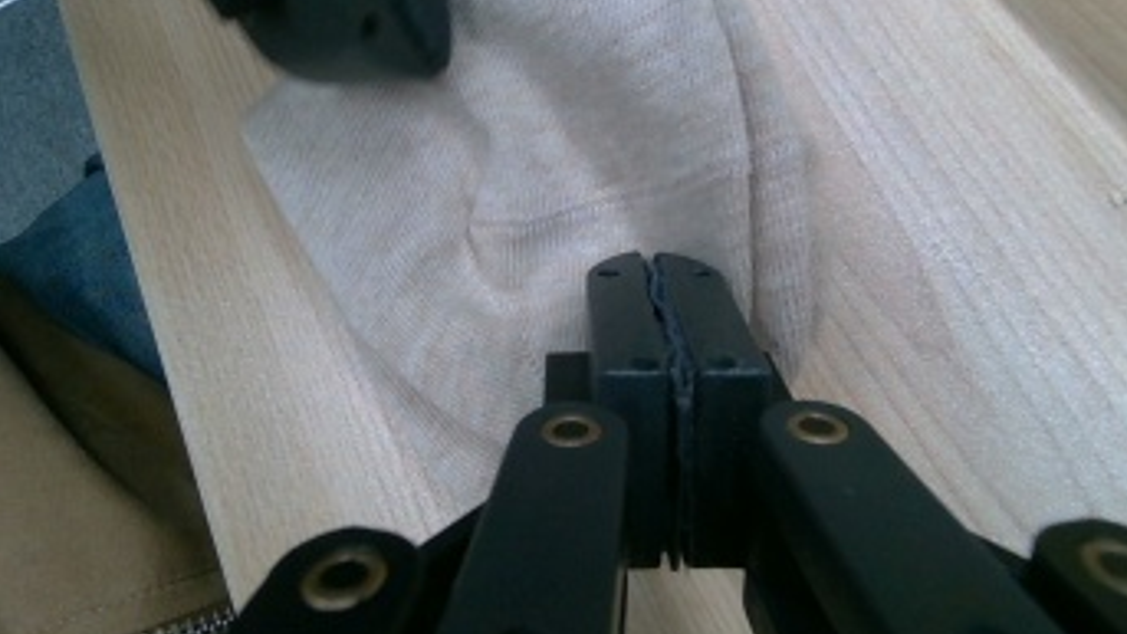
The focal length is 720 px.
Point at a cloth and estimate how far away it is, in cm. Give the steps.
Location: (596, 142)
Edge pixels: (333, 290), (774, 84)
Size in the image = sqrt((774 - 333)**2 + (290 - 84)**2) = 487 px
True size ~ 8.9 cm
Distance = focal length * true size / size in the image = 720 * 8.9 / 487 = 13.2 cm
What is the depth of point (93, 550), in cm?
15.4
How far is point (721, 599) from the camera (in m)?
0.107
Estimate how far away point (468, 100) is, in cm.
13.6
